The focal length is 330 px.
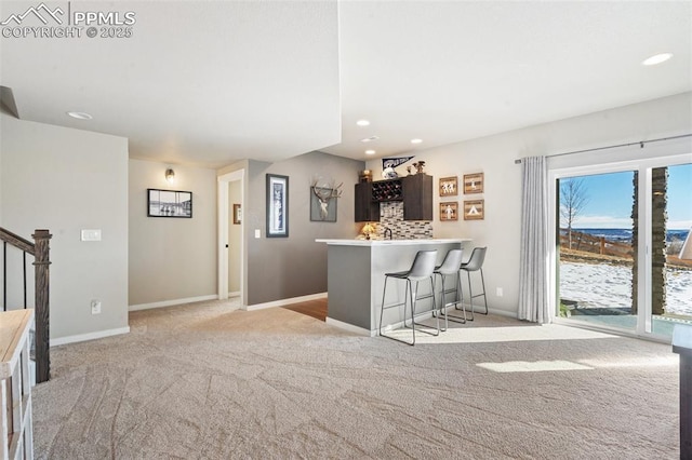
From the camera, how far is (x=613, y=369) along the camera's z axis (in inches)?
111

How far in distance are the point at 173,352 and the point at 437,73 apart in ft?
11.6

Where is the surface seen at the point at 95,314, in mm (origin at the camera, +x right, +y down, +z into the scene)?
(-2770, 939, 3672)

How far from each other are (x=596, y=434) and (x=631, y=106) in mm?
3524

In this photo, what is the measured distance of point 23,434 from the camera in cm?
144

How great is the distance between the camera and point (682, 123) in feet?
11.0

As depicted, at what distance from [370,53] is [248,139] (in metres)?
1.97

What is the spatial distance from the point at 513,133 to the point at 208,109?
3.92 metres

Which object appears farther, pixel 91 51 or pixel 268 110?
pixel 268 110

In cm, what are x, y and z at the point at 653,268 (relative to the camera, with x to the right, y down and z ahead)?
(331, 41, 357)

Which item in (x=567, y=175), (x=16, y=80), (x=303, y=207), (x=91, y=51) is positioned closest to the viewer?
(x=91, y=51)

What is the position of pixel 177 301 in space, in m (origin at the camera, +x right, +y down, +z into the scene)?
(-2.72, 1.16, 5.36)

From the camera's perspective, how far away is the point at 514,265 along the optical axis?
461cm

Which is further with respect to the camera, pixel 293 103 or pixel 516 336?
pixel 516 336

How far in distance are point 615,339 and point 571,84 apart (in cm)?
274

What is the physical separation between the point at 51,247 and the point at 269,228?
258cm

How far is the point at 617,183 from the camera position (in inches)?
152

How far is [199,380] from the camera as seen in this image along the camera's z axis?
259cm

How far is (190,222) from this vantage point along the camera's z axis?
18.0 ft

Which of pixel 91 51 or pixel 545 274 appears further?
pixel 545 274

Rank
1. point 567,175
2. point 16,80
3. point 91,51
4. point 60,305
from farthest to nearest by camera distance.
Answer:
point 567,175
point 60,305
point 16,80
point 91,51

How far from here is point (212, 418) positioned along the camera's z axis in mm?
2082

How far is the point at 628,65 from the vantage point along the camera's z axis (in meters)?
2.79
